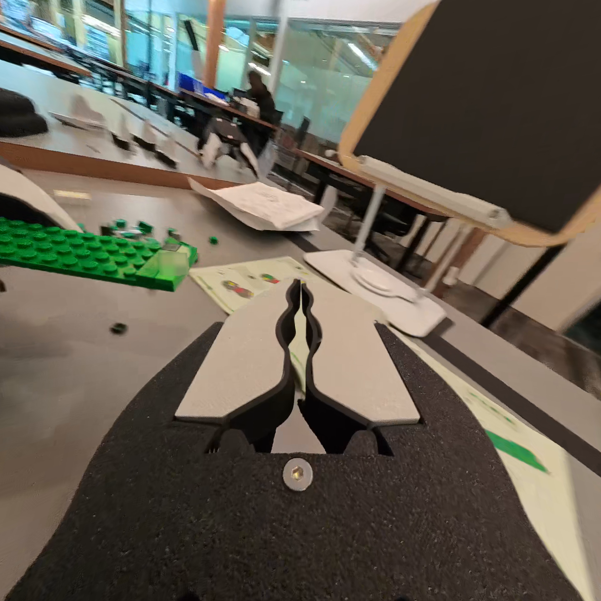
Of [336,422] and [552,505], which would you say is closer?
[336,422]

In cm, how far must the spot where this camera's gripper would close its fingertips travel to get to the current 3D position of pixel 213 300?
15.1

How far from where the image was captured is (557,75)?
0.269 metres

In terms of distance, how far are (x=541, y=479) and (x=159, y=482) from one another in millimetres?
303

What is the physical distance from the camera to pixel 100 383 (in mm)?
161

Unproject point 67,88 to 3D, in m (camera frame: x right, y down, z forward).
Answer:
(-0.813, -0.739, 0.878)

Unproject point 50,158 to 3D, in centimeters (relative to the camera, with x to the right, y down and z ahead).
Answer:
(-37.2, -21.1, 37.5)

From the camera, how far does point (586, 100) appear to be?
0.839 ft

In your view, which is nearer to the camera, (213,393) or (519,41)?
(213,393)

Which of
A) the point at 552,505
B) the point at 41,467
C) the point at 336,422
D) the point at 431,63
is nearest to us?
the point at 336,422

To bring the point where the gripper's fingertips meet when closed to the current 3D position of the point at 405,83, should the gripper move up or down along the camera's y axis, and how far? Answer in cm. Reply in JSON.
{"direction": "up", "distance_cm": 29.8}

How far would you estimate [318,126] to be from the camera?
4.569m

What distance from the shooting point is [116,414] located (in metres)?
0.149

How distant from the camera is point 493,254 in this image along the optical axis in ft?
9.907

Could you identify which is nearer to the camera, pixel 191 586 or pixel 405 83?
pixel 191 586

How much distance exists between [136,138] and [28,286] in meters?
0.539

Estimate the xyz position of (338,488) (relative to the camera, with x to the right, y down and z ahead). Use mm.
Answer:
(7, 35, 47)

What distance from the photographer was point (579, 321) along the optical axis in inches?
108.46

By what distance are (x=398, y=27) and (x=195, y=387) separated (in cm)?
502.8

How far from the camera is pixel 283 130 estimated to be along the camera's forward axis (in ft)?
15.764

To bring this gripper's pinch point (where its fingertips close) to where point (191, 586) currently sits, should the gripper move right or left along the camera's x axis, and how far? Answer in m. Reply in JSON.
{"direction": "left", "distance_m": 0.016}

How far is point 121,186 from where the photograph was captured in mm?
428

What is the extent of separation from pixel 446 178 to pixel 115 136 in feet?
2.023

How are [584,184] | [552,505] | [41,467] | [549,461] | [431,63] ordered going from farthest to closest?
1. [431,63]
2. [584,184]
3. [549,461]
4. [552,505]
5. [41,467]

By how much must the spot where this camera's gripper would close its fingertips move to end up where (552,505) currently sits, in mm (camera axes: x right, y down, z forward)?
(193, 167, 50)

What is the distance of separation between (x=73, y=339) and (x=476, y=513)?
234mm

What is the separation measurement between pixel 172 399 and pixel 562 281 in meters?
3.917
